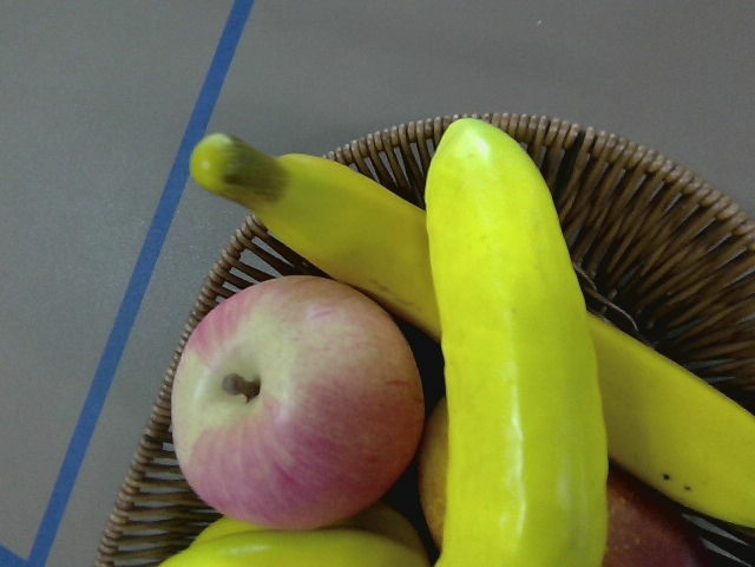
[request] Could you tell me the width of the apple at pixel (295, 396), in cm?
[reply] It measures about 8.3 centimeters.
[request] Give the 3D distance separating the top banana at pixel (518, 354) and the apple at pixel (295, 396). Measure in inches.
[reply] ~2.5 inches
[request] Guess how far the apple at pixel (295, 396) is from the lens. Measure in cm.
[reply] Roughly 15.6 centimeters.
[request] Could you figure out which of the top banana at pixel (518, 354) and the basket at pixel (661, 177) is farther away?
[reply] The basket is the more distant one.
